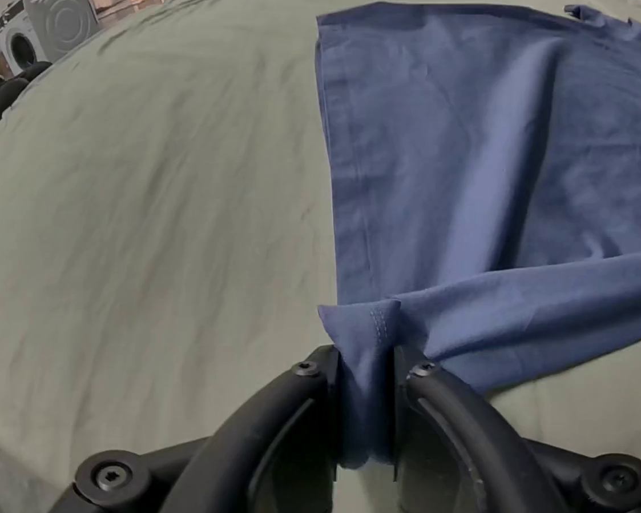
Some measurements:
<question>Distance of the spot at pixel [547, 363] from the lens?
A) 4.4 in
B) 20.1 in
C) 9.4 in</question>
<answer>A)</answer>
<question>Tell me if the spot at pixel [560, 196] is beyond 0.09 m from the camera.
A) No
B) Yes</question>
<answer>B)</answer>
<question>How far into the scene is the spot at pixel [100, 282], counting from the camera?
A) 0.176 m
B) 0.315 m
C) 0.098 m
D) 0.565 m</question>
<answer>A)</answer>
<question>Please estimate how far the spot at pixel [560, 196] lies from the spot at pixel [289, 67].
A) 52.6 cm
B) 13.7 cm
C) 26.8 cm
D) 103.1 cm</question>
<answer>C)</answer>
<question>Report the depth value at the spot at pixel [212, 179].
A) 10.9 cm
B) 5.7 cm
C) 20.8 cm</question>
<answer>C)</answer>
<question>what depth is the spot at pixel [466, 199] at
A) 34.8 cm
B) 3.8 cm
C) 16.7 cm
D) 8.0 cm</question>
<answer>C)</answer>
